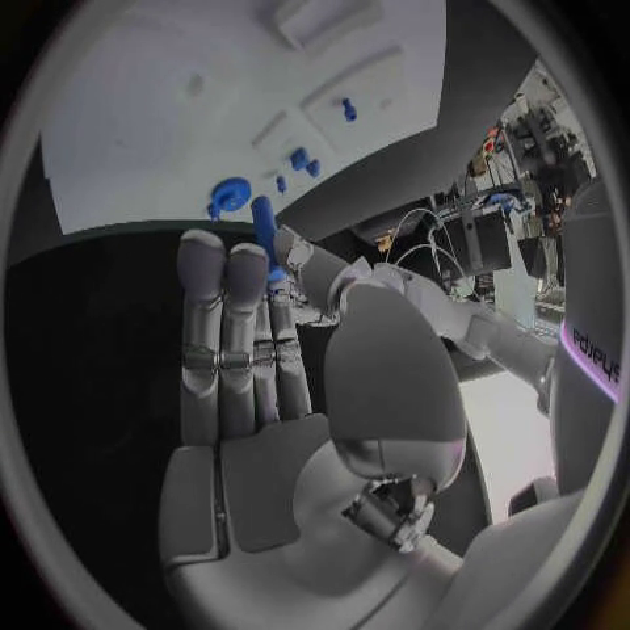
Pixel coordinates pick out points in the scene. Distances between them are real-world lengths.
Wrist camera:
Prompt: how far away is point (229, 150) from point (334, 214)
Response: About 417 mm.

Prompt: At what distance from the camera does point (229, 150) appear?
Response: About 159 mm.

Prompt: Need to know if point (306, 232) is further from the camera than point (328, 214). Return a boolean.
Response: True

Prompt: Can you tell how far point (276, 146) is from the camera?
Response: About 181 mm.

Prompt: From where this photo was taken, how far away is point (457, 330)?
Response: About 356 mm.

Prompt: Between point (328, 214) and point (457, 330), how far is it?
Response: About 449 mm.

Prompt: Let me know the depth of point (247, 171).
Response: About 209 mm.

Prompt: What's the depth to point (334, 214)?
Response: About 526 mm.

